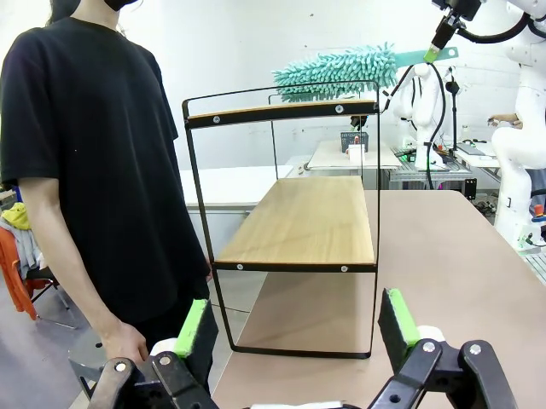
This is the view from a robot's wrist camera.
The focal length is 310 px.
**Question:** For this image, determine the depth of the shelf at (x=299, y=222). In cm, please.
**Answer:** 47.0

**Question:** How far off is the shelf at (x=299, y=222) from the duster at (x=341, y=68)? In cm, please.
**Answer:** 31.6

**Question:** how about the duster at (x=341, y=68), is it farther than 120 centimeters from the camera
**Answer:** Nope

**Question:** Compared to pixel (x=159, y=365), how much farther from the lens is pixel (x=187, y=83)? In cm, please.
**Answer:** 190.1

